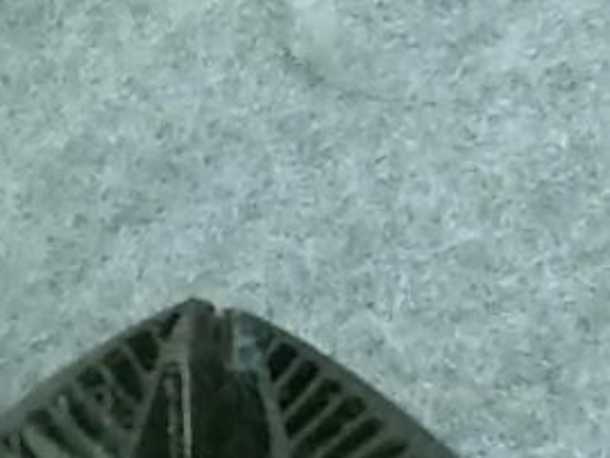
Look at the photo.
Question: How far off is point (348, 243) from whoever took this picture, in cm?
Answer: 20.8 centimeters

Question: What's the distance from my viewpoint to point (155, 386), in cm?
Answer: 11.0 centimeters

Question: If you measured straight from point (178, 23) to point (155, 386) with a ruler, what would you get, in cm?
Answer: 13.8 centimeters

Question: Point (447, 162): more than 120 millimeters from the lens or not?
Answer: yes

